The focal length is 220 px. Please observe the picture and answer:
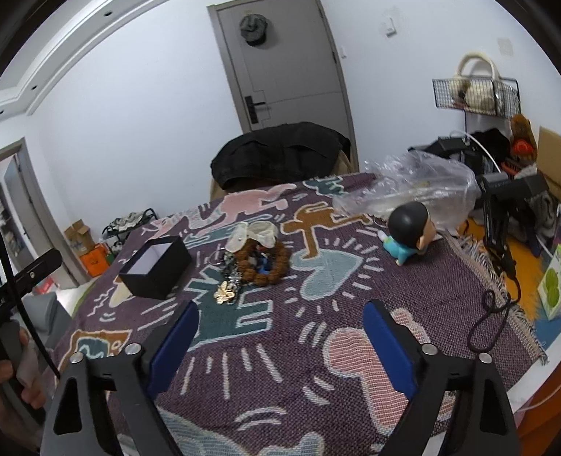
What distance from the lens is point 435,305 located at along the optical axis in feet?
0.689

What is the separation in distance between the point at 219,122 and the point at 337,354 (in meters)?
1.793

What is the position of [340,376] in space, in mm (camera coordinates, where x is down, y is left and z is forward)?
(144, -60, 180)

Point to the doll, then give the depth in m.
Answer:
(407,231), 0.248 m

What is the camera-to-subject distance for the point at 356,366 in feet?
0.602

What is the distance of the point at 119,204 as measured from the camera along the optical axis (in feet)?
5.999

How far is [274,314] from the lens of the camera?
10.65 inches

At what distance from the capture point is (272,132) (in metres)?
0.785

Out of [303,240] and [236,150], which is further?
[236,150]

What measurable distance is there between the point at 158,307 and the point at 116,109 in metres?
2.029

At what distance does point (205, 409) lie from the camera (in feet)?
0.551

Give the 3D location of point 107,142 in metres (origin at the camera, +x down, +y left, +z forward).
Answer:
(-0.827, 1.596, 1.511)

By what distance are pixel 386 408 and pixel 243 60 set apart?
1936 millimetres

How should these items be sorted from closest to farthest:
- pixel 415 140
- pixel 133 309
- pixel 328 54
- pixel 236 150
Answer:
1. pixel 133 309
2. pixel 236 150
3. pixel 415 140
4. pixel 328 54

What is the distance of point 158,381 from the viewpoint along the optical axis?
57 mm

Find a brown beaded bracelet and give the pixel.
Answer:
(276, 269)

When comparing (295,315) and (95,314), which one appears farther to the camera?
(95,314)

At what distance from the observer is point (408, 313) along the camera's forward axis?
0.215 metres

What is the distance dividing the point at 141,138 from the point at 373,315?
2.103 m
